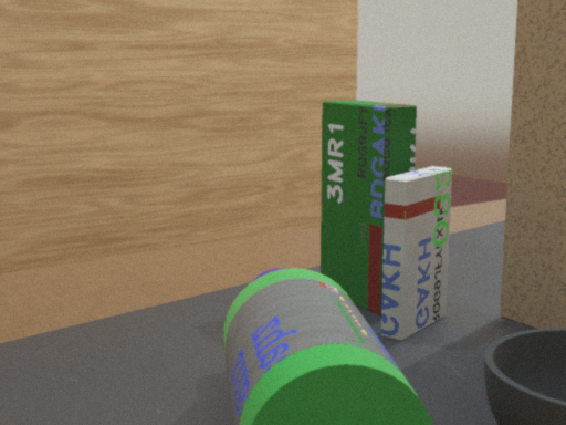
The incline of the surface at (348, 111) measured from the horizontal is 89 degrees.
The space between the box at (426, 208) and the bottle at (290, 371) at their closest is 1.7 inches.
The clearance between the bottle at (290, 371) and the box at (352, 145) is 2.7 inches.
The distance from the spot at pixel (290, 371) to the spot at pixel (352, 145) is 8.6 inches.
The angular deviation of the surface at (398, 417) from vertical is 0 degrees.
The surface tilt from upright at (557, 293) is 0 degrees.
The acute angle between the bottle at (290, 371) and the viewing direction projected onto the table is 7 degrees.
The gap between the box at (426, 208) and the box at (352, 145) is 0.4 inches.
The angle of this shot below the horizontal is 11 degrees.
